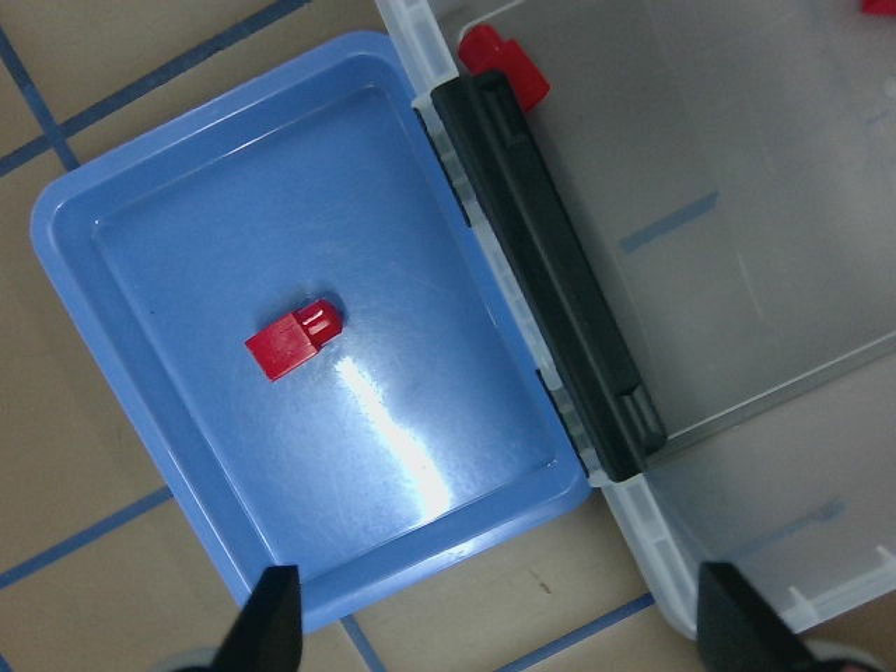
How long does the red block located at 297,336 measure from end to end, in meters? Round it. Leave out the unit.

0.06

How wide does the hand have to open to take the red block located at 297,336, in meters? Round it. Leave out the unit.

0.03

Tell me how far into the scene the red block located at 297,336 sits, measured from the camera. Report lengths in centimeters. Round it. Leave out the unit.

41

